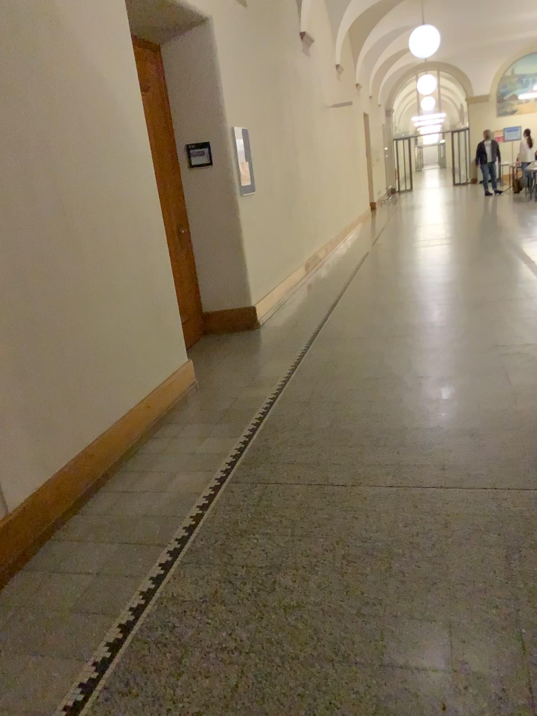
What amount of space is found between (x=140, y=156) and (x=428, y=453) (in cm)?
239

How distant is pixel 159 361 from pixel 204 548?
1.63m

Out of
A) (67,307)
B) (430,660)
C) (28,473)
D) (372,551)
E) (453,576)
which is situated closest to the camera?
(430,660)

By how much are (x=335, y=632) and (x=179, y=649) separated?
490 millimetres

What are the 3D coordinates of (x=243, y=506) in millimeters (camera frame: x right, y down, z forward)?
(-106, 690, 2619)

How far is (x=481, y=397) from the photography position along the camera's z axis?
11.2 ft

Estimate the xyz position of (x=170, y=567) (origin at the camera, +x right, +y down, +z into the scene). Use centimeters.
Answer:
(-37, 83, 225)

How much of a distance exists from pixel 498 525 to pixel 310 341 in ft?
9.47

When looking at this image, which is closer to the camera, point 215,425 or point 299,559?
point 299,559

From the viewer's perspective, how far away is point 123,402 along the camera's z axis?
3.30m

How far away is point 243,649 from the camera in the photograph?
1812 millimetres

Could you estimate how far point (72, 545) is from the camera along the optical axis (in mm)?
2473

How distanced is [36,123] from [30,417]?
130 cm

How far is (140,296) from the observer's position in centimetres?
356

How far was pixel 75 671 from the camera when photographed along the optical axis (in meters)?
1.81

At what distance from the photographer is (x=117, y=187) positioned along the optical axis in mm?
3320

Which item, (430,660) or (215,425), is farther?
(215,425)

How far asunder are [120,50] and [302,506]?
270 cm

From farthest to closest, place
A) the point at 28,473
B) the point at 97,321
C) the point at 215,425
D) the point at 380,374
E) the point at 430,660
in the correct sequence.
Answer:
the point at 380,374, the point at 215,425, the point at 97,321, the point at 28,473, the point at 430,660

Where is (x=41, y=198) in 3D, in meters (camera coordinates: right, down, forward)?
(-1.01, -0.68, 2.66)

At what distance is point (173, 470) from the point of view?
303 cm

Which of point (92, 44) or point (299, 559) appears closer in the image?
point (299, 559)

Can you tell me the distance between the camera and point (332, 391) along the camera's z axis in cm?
380
